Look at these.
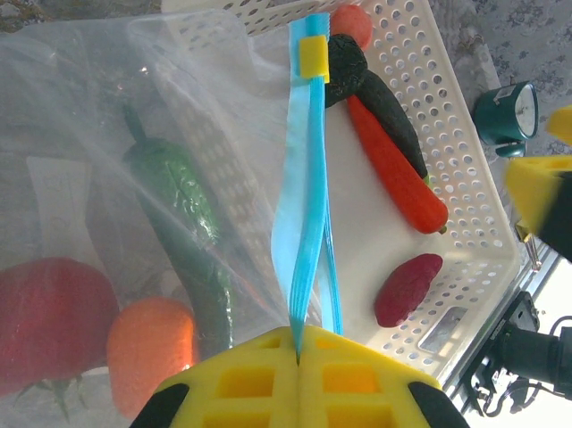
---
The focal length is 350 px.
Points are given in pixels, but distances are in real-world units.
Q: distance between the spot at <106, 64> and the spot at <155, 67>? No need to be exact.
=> about 3 centimeters
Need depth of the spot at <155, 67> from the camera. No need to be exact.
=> about 26 centimeters
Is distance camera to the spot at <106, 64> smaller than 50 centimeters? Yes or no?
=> yes
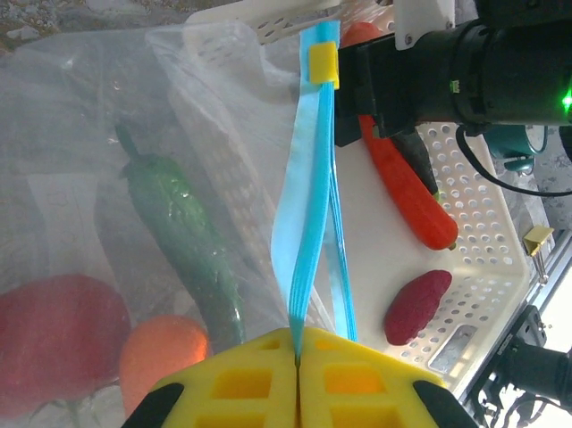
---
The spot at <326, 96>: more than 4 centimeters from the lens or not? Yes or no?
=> yes
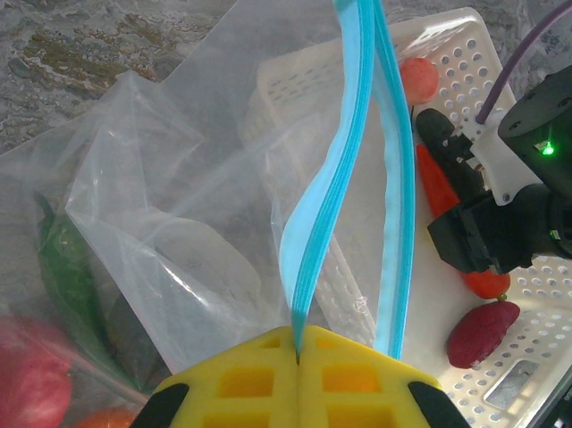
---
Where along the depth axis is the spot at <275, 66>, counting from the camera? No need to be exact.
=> about 23 centimeters
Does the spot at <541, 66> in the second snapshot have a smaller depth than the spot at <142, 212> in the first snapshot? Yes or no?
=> yes
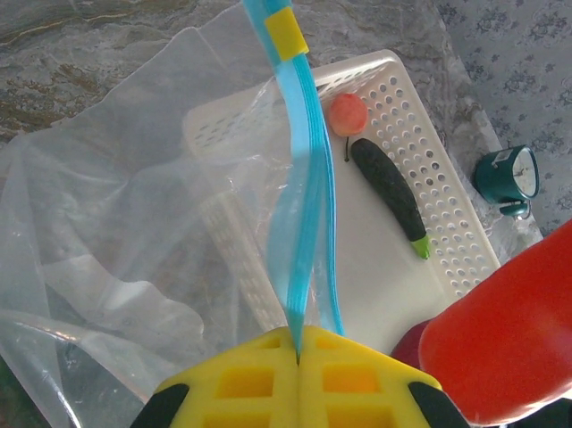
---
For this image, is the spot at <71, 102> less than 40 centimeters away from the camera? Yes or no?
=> yes
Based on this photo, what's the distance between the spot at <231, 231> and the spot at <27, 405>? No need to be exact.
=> about 18 centimeters
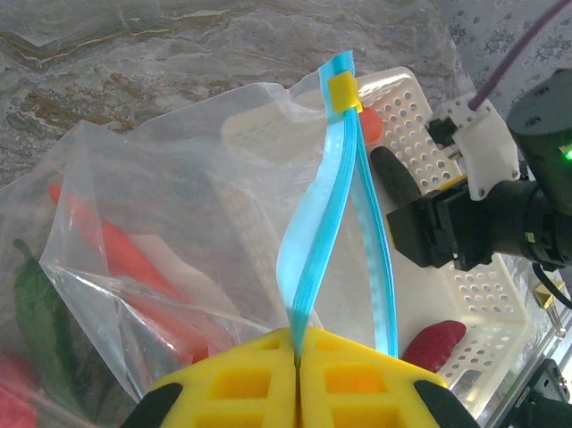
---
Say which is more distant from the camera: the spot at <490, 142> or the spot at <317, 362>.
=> the spot at <490, 142>
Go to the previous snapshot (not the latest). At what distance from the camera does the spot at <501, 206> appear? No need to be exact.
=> about 53 centimeters
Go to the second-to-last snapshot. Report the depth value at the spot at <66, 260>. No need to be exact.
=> about 26 centimeters
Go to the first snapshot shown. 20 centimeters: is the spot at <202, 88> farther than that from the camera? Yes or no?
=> yes
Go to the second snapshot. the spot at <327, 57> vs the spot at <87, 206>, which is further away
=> the spot at <87, 206>
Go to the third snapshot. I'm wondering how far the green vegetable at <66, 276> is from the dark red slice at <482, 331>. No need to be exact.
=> about 37 centimeters
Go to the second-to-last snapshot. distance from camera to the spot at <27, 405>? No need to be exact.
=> about 23 centimeters
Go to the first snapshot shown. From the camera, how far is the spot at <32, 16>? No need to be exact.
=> about 22 centimeters
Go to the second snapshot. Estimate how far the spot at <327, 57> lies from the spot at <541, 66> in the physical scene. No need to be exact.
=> about 12 centimeters
